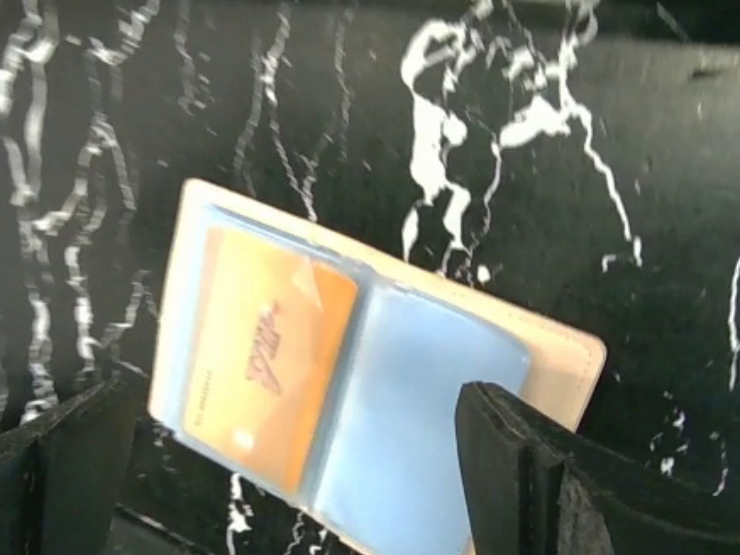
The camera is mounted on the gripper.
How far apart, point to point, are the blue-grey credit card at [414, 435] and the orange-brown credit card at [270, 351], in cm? about 5.9 cm
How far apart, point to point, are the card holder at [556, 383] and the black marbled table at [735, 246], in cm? about 5.7 cm
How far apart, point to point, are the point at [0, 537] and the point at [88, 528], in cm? about 3.5 cm
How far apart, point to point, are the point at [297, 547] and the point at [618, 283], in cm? about 15.7 cm
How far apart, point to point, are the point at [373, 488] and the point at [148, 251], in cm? about 13.3 cm
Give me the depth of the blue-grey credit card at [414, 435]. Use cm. about 21.1 cm
